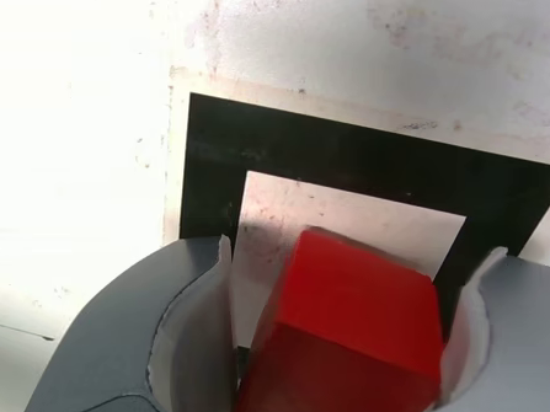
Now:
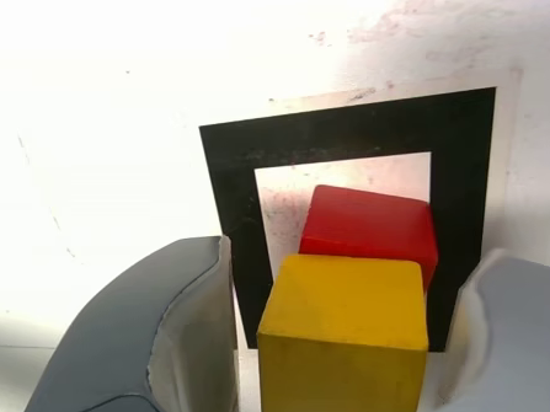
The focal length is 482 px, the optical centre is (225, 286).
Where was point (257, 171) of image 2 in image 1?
[250, 174]
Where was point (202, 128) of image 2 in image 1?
[194, 96]
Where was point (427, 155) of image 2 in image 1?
[460, 220]
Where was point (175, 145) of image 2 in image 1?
[149, 107]
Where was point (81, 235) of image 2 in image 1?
out of view
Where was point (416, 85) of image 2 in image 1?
[487, 136]
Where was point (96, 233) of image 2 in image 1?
[3, 184]
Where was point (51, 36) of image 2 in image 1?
out of view
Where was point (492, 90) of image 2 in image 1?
out of view
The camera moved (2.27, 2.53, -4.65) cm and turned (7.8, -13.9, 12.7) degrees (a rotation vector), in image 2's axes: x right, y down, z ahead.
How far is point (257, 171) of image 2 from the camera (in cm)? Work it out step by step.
Match in image 1: (250, 174)
Lens distortion: small
Without the rotation = (250, 174) rotated by (-7.8, 13.9, -12.7) degrees = (349, 223)
Parallax in x = 349 - 257 = 92 px
Pixels from centre = 349 - 225 = 124 px
Depth = (focal length * move right - pixels from centre * move ahead) / parallax = (482 * 2.27 - 124 * (-4.65)) / 92 = (1094.14 - (-576.6)) / 92 = 1670.74 / 92 = 18.2 cm
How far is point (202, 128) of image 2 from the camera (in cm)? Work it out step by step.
Match in image 1: (194, 96)
Lens distortion: small
Without the rotation = (194, 96) rotated by (-7.8, 13.9, -12.7) degrees = (277, 166)
Parallax in x = 277 - 202 = 75 px
Pixels from centre = 277 - 225 = 52 px
Depth = (focal length * move right - pixels from centre * move ahead) / parallax = (482 * 2.27 - 52 * (-4.65)) / 75 = (1094.14 - (-241.8)) / 75 = 1335.94 / 75 = 17.8 cm
